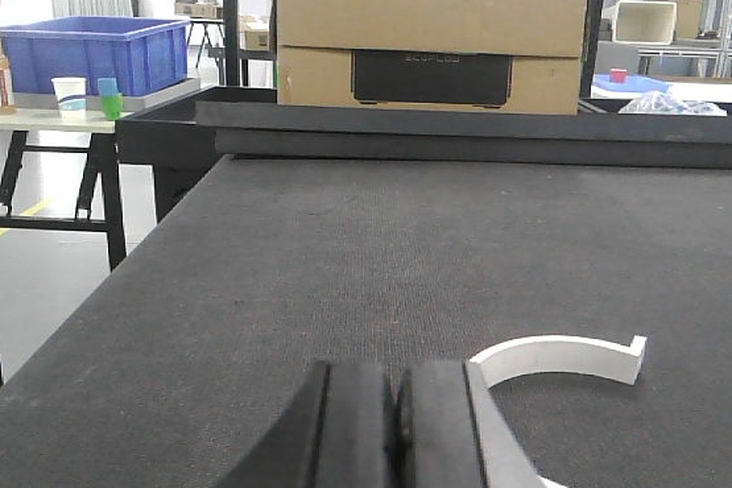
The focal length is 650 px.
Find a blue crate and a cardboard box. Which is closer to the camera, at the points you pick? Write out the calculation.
Blue crate: at (141, 50), depth ~ 153.7 cm
Cardboard box: at (431, 36), depth ~ 95.3 cm
Depths: 95.3 < 153.7
Closer: cardboard box
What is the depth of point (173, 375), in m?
0.42
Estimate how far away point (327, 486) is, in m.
0.08
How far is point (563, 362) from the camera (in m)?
0.44
